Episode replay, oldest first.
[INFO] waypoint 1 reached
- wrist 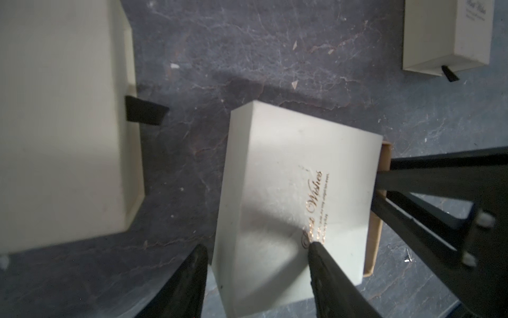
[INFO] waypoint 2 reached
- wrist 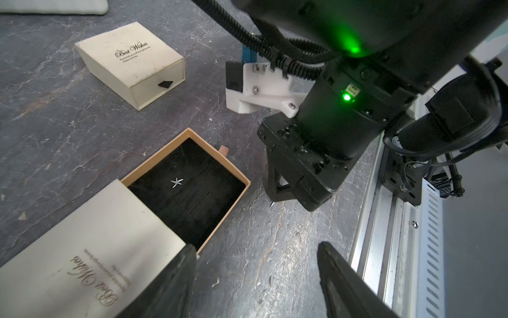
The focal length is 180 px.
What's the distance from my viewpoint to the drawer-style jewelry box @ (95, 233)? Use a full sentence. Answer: The drawer-style jewelry box @ (95, 233) has a depth from the camera of 129 millimetres.
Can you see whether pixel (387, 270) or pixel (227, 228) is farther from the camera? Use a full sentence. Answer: Given pixel (387, 270) and pixel (227, 228), the farther one from the lens is pixel (387, 270).
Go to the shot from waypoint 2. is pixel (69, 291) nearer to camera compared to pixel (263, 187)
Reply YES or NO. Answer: YES
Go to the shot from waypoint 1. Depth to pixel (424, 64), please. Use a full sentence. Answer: As far as I can tell, pixel (424, 64) is 164 millimetres from the camera.
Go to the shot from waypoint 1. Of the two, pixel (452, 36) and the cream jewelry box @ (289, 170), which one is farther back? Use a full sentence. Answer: Between pixel (452, 36) and the cream jewelry box @ (289, 170), the greater distance from the camera belongs to pixel (452, 36).
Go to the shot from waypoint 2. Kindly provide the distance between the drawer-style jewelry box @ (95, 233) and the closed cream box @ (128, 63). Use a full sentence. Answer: The direct distance between the drawer-style jewelry box @ (95, 233) and the closed cream box @ (128, 63) works out to 169 millimetres.
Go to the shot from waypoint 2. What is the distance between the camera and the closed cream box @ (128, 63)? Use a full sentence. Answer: The closed cream box @ (128, 63) lies at roughly 200 millimetres from the camera.
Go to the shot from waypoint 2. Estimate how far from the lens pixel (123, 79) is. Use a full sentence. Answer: The distance from the camera to pixel (123, 79) is 189 millimetres.
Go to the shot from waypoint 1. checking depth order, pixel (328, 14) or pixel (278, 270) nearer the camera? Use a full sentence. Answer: In the depth comparison of pixel (328, 14) and pixel (278, 270), the closer one is pixel (278, 270).
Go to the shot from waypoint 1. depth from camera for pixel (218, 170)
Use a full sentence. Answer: Pixel (218, 170) is at a depth of 107 millimetres.
